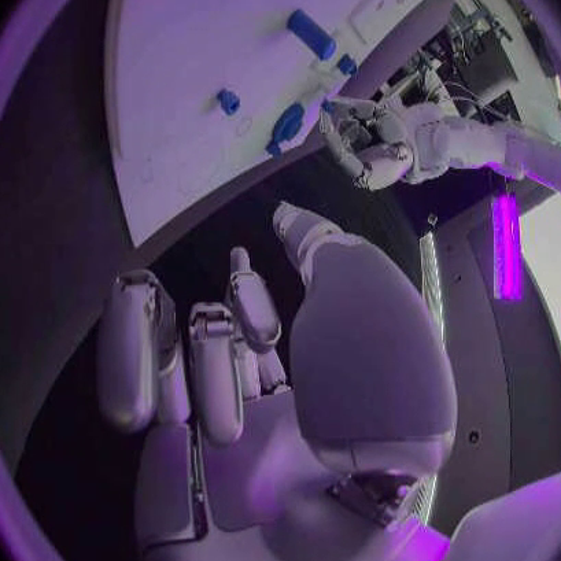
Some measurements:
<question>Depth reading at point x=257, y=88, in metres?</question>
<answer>0.141 m</answer>
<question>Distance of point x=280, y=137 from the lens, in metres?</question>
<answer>0.255 m</answer>
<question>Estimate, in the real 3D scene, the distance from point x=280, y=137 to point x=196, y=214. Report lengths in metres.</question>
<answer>0.163 m</answer>
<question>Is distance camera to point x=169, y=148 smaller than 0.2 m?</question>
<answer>Yes</answer>
